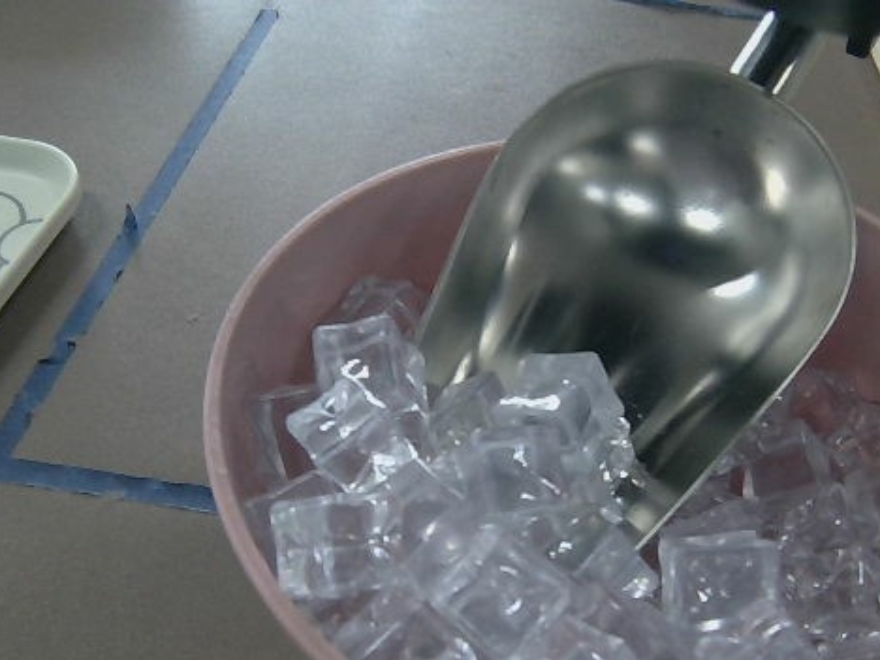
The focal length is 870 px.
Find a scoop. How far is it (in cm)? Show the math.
Position in the image: (659, 226)
Edge pixels: (520, 130), (811, 350)
Size in pixels = √((811 − 520)² + (350 − 130)²) = 365 px
Real size ≈ 9.8 cm
Distance = focal length × real size ÷ size in pixels = 870 × 9.8 ÷ 365 = 23.4 cm
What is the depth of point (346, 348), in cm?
23.4
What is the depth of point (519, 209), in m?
0.237
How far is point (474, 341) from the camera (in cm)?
24.1
